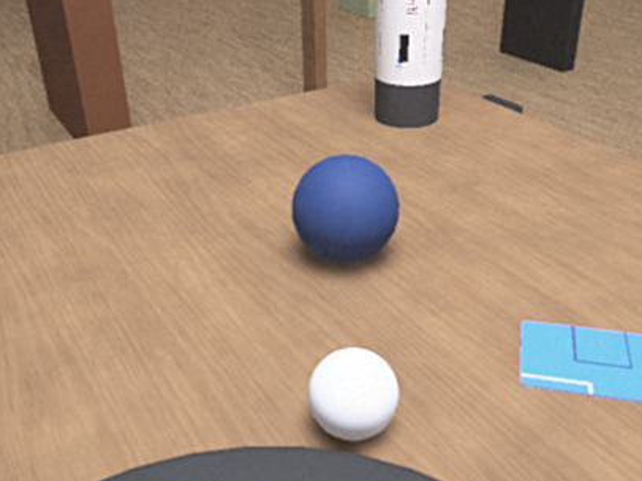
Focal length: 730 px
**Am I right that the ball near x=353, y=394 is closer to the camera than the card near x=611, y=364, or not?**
Yes

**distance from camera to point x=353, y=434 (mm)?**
310mm

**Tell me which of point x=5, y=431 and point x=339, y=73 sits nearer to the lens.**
Point x=5, y=431

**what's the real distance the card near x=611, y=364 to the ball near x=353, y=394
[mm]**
147mm

